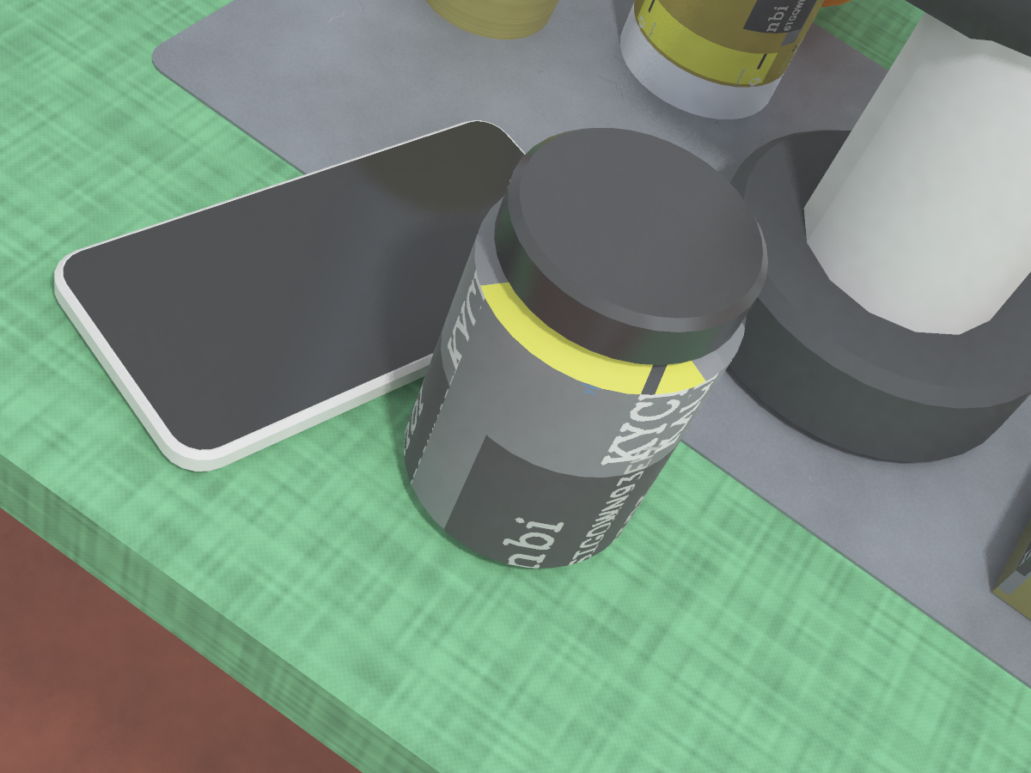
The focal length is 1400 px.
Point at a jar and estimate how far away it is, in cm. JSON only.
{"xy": [581, 343], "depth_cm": 28.8}
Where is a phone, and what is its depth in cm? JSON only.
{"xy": [288, 294], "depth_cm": 37.7}
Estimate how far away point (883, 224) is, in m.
0.378
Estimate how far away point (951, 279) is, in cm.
37.9
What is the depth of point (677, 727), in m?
0.341
